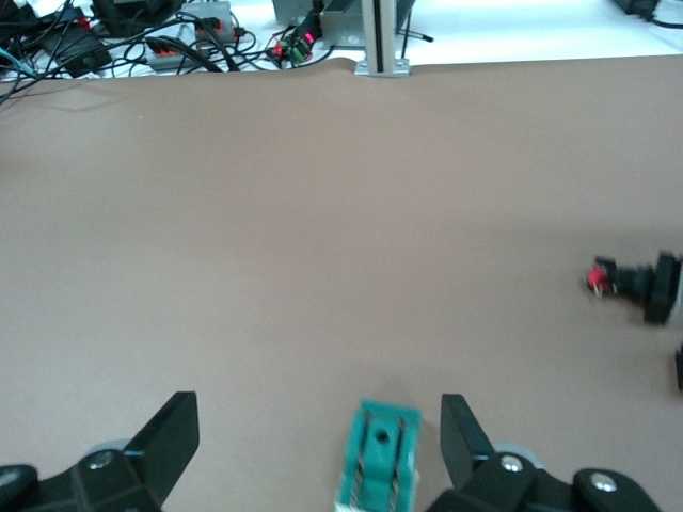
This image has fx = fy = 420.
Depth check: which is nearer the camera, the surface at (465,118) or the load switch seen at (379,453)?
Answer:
load switch seen at (379,453)
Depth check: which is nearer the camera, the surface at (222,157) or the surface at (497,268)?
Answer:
surface at (497,268)
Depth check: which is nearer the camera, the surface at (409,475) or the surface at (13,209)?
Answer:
surface at (409,475)
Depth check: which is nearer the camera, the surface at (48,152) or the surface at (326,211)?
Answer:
surface at (326,211)
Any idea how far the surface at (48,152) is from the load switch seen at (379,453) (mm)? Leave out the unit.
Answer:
629
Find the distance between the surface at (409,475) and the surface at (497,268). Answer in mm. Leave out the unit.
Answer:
205
